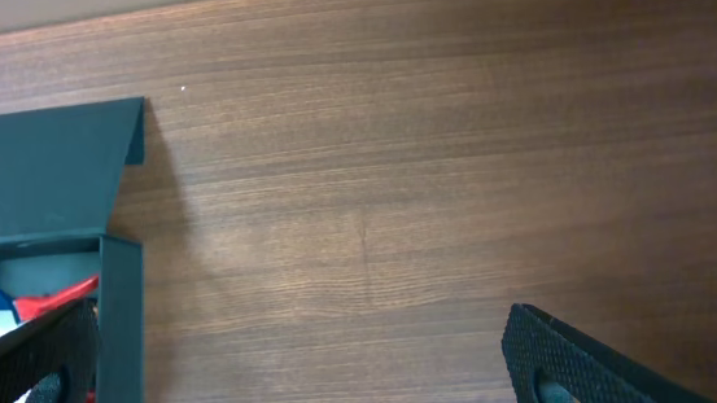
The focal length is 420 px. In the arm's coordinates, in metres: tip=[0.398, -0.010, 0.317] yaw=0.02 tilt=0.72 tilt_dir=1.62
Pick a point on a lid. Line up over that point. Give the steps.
Lid: pixel (22, 188)
Going straight down, the gripper lands at: (312, 301)
Error right in the picture ≈ -0.275 m
Error up in the picture ≈ 0.102 m
Picture right, in the arm's axes = (cos(yaw), sin(yaw)) = (cos(0.02), sin(0.02)) = (1.000, 0.020)
Picture up, in the arm's axes = (-sin(yaw), cos(yaw)) = (-0.020, 1.000)
Move = error right * picture right + error up * picture up = -0.275 * (1.000, 0.020) + 0.102 * (-0.020, 1.000) = (-0.277, 0.096) m
Target = tip + move = (0.398, -0.010) + (-0.277, 0.096) = (0.121, 0.086) m
Distance to move = sqrt((-0.277)^2 + 0.096^2) = 0.293 m
Lined up before moving (within 0.02 m)? 0.293 >= 0.02, so no
